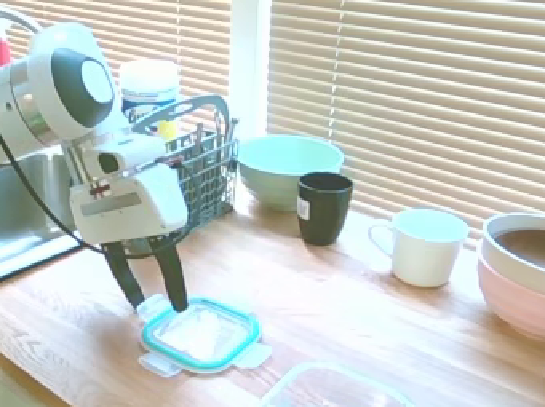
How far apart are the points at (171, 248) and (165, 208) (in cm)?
6.7
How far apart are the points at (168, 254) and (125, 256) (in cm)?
9.9
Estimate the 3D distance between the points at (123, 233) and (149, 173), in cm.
10.2
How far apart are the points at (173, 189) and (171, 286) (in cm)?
12.1
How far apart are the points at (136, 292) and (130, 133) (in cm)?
21.1
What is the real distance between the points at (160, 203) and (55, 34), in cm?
21.5
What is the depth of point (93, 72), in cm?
64.8
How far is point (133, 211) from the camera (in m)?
0.725
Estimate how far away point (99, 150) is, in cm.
70.6
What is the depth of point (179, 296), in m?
0.759
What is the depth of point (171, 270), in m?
0.746
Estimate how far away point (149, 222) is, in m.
0.709
